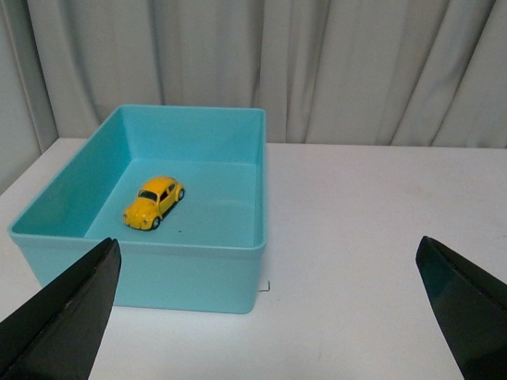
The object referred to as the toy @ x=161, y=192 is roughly 84 mm long.
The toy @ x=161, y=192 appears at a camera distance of 477 mm.
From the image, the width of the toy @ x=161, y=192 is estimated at 46 mm.
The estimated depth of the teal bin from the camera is 521 mm.
